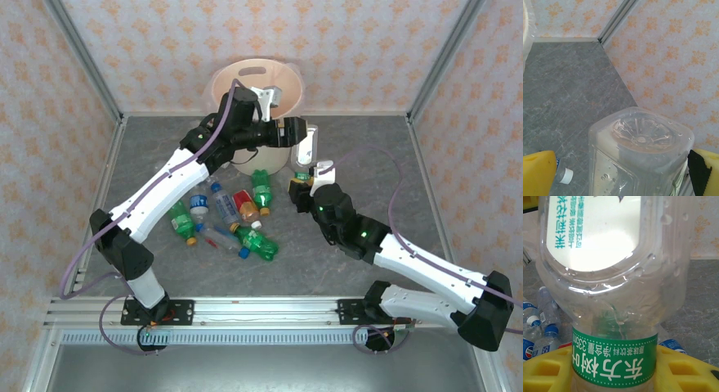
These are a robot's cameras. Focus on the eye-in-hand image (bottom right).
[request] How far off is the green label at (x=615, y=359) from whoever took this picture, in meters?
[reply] 0.060 meters
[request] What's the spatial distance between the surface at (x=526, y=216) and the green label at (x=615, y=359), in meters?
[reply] 0.774 meters
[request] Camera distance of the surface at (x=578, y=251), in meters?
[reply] 0.057 meters
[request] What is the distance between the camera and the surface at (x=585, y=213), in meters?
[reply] 0.056 meters
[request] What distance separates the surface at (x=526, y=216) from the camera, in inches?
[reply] 25.0 inches
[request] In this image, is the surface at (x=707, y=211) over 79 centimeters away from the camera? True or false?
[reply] false
